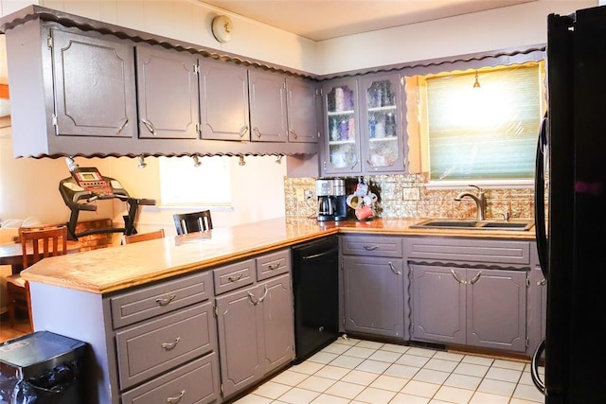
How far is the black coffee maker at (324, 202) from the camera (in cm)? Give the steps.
Endpoints: (323, 178), (326, 220)
Physical size ~ 35.9 cm
Size in pixels = sqrt((326 - 323)**2 + (220 - 178)**2) = 42 px
Focal length ~ 500 px
Depth = focal length * physical size / size in pixels = 500 * 35.9 / 42 = 427.4 cm
